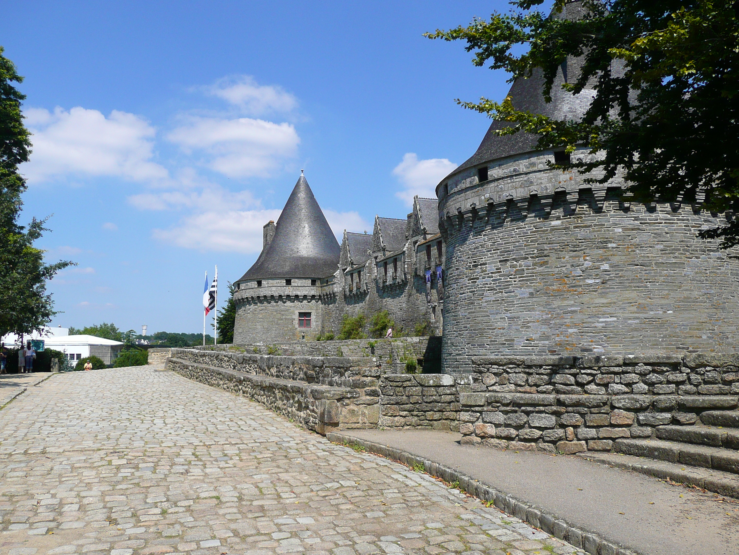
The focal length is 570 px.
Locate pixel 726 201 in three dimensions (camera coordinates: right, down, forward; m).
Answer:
(3.18, -0.68, 5.14)

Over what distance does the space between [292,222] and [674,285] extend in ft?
105

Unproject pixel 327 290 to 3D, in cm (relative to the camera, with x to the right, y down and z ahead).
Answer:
(-293, 88, 3972)

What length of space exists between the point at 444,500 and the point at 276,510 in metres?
1.34

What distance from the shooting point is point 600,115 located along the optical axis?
291 inches

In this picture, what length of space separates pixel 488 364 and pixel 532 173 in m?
9.41

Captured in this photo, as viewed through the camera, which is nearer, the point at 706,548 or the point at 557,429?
the point at 706,548

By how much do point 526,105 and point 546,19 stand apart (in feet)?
30.8

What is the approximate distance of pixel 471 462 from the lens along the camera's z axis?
5348 mm

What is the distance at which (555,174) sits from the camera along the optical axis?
14.3 meters

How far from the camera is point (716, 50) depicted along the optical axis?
15.8 ft

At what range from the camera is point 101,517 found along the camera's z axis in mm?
3984

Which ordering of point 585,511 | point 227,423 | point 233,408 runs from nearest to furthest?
point 585,511, point 227,423, point 233,408

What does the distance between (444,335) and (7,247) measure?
565 inches

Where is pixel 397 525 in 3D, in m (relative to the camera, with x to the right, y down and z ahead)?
(0.19, 1.70, 3.90)

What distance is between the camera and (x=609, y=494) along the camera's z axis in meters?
4.31

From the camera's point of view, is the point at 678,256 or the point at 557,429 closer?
the point at 557,429

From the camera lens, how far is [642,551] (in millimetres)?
3173

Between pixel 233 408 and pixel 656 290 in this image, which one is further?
pixel 656 290

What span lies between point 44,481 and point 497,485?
12.8 feet

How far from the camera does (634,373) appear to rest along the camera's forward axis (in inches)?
229

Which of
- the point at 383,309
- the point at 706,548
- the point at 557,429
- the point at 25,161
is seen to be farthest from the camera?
the point at 383,309

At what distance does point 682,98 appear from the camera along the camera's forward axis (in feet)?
19.9
